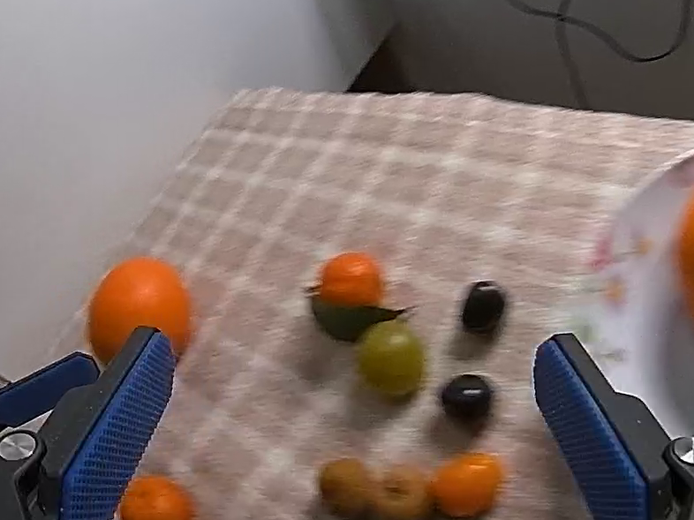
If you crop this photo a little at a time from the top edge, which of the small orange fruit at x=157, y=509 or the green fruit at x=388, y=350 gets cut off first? the green fruit
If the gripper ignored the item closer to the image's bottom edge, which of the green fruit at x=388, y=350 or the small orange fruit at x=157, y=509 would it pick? the green fruit
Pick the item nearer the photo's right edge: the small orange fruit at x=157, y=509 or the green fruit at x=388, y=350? the green fruit
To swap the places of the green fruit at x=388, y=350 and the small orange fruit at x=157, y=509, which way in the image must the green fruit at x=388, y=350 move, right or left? left
